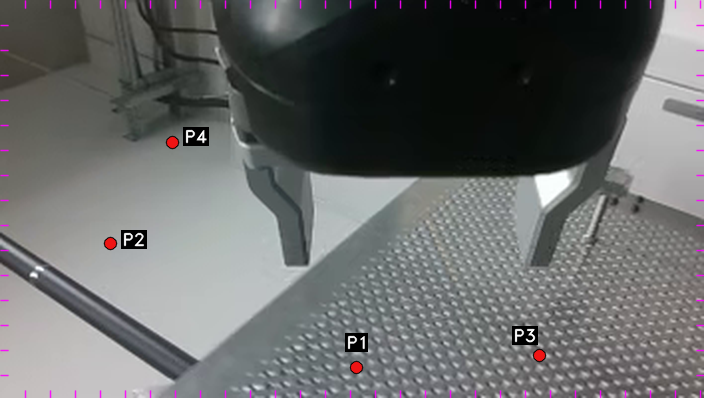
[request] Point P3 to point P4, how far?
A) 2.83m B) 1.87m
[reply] B
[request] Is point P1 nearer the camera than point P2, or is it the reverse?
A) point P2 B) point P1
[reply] B
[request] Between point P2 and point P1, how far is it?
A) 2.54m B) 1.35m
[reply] B
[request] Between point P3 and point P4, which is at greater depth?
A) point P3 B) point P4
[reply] B
